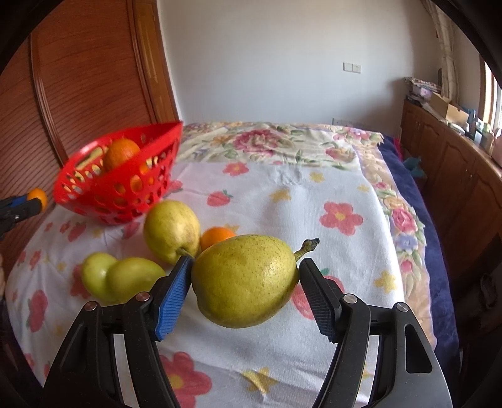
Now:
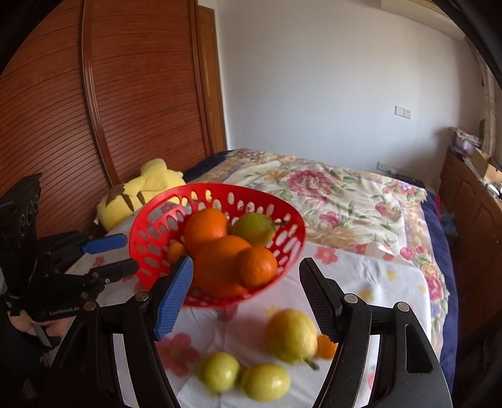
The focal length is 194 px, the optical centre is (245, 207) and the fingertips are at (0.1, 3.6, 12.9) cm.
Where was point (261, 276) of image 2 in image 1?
[120, 160]
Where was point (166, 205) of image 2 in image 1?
[90, 156]
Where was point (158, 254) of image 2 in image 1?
[83, 193]
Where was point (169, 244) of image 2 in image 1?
[93, 185]
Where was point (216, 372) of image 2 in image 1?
[90, 268]
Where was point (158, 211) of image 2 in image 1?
[84, 161]
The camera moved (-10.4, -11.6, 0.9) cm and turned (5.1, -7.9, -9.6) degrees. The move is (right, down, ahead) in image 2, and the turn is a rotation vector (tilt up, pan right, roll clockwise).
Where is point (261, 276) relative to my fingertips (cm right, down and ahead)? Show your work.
Same point in image 1: (120, 160)
Lens distortion: too large to triangulate
Depth by eye ≈ 16.7 cm
Right of the camera ≈ 1.5 cm
Down from the camera ≈ 6.3 cm
From the fingertips = (right, down, depth) - fingertips = (1.5, 6.3, 16.7) - (0.1, 3.6, 12.9) = (1.4, 2.7, 3.8) cm
Between the fingers? no
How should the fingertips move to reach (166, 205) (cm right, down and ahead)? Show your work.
Same point in image 1: (90, 156)
Lens distortion: too large to triangulate
Depth by eye ≈ 31.3 cm
Right of the camera ≈ -13.7 cm
Down from the camera ≈ -0.4 cm
From the fingertips = (right, down, depth) - fingertips = (-13.7, -0.4, 31.3) - (0.1, 3.6, 12.9) = (-13.8, -4.0, 18.4) cm
Between the fingers? no
